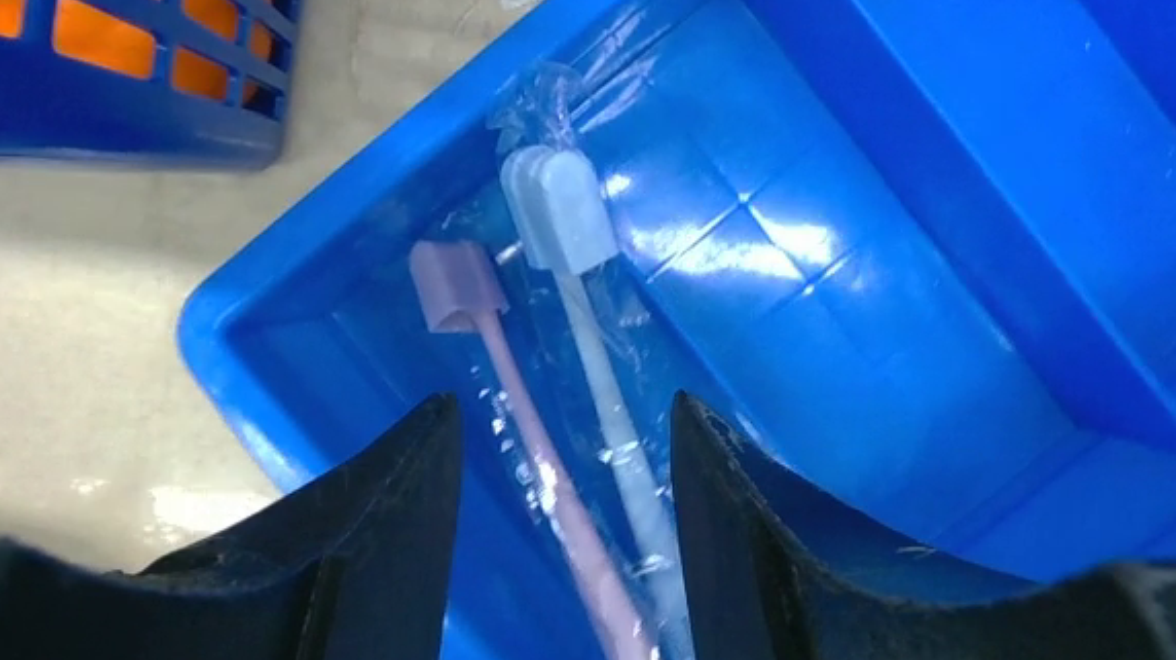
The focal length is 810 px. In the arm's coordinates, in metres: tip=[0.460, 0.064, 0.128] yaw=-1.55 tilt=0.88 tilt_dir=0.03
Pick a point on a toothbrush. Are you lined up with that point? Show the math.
Toothbrush: at (461, 295)
Spot straight below the gripper: (568, 373)
Gap right in the image ~ -0.030 m
Gap up in the image ~ 0.023 m
Image right, in the arm's axes = (cos(yaw), sin(yaw)) = (cos(-1.55), sin(-1.55)) = (0.021, -1.000)
Image up, in the arm's axes = (-sin(yaw), cos(yaw)) = (1.000, 0.021)
Move = gap right * image right + gap up * image up = -0.030 * (0.021, -1.000) + 0.023 * (1.000, 0.021) = (0.022, 0.030) m
Target = tip + move = (0.460, 0.064) + (0.022, 0.030) = (0.482, 0.094) m
Distance to move = sqrt(0.022**2 + 0.030**2) = 0.037 m
Lined up (within 0.02 m)? 0.037 >= 0.02, so no
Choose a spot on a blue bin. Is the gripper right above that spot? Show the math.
Blue bin: at (895, 116)
Spot straight below the gripper: (568, 373)
Gap right in the image ~ 0.087 m
Gap up in the image ~ 0.071 m
Image right, in the arm's axes = (cos(yaw), sin(yaw)) = (cos(-1.55), sin(-1.55)) = (0.021, -1.000)
Image up, in the arm's axes = (-sin(yaw), cos(yaw)) = (1.000, 0.021)
Move = gap right * image right + gap up * image up = 0.087 * (0.021, -1.000) + 0.071 * (1.000, 0.021) = (0.073, -0.086) m
Target = tip + move = (0.460, 0.064) + (0.073, -0.086) = (0.533, -0.022) m
Distance to move = sqrt(0.073**2 + (-0.086)**2) = 0.113 m
Lined up (within 0.02 m)? 0.113 >= 0.02, so no
